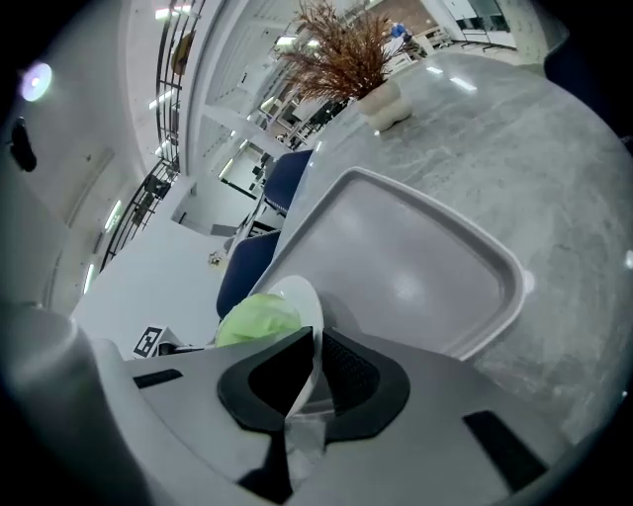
Prompt: What distance is the surface at (256, 256) from the camera at, in m? Digits only.
Response: 0.50

Prompt: Please compute the straight-line distance between the surface at (251, 269) and the surface at (292, 249). In m, please. Digits only.
Response: 0.25

Prompt: How far does the surface at (256, 256) sit from the surface at (180, 264), in m? Digits only.
Response: 2.50

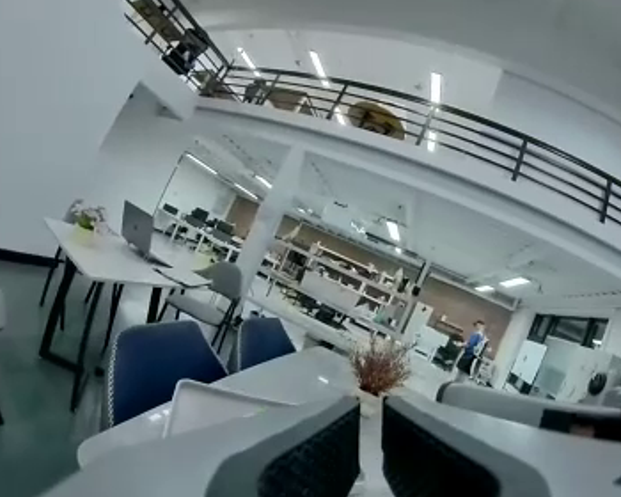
Prompt: What distance is the surface at (446, 38) from the camera at, in m? Digits only.
Response: 3.38

Prompt: Please compute the straight-line distance between the surface at (169, 361) and the surface at (188, 61). In m, please. Digits only.
Response: 5.69

Prompt: How far does the surface at (595, 245) sit from the surface at (490, 210), in m? Digits only.
Response: 1.39

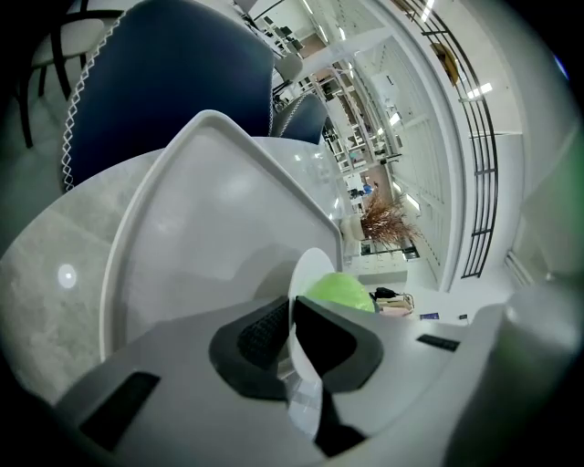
Prompt: What distance is the surface at (164, 281) from the camera at, in m? Digits only.
Response: 0.08

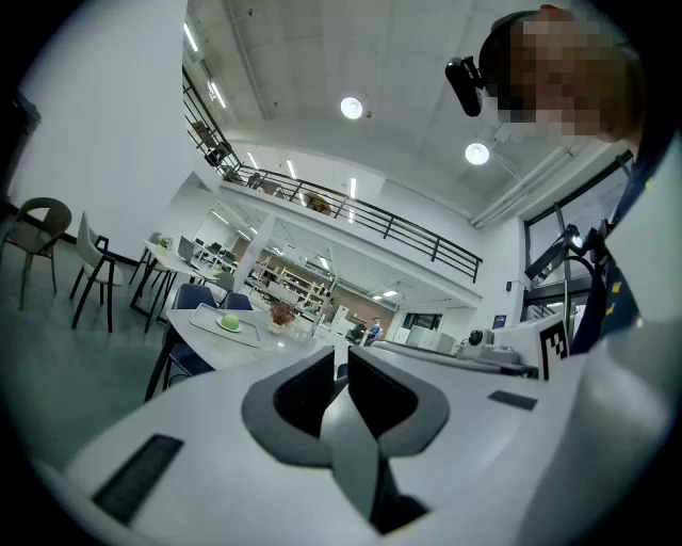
Prompt: What distance is the surface at (484, 317) from the camera at, in m? Digits only.
Response: 2.94

